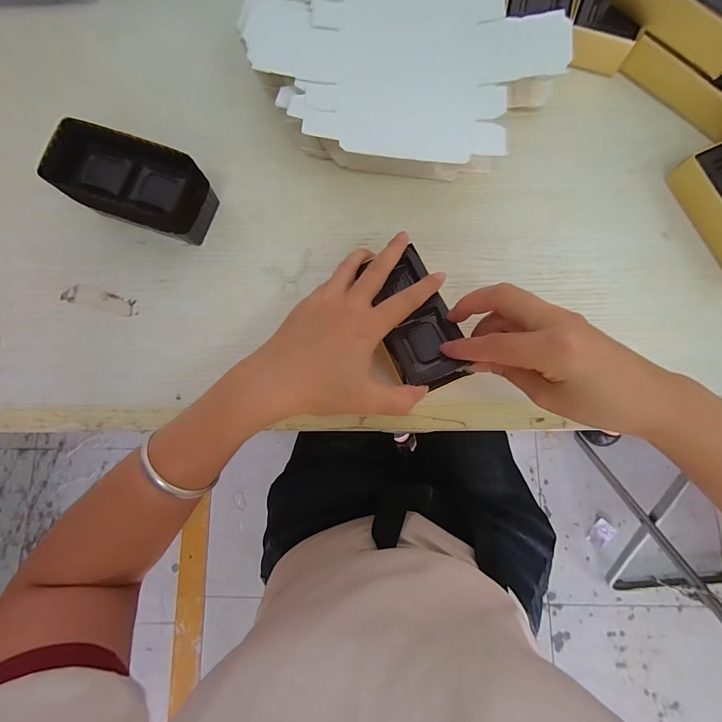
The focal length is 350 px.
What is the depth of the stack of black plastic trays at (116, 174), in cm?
30.0
